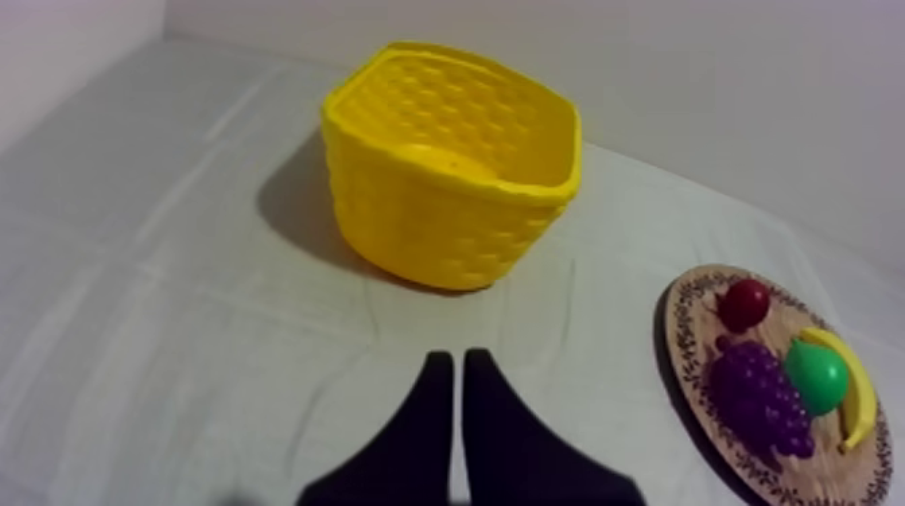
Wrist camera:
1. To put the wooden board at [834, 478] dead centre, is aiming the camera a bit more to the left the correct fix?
No.
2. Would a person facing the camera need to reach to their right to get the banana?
No.
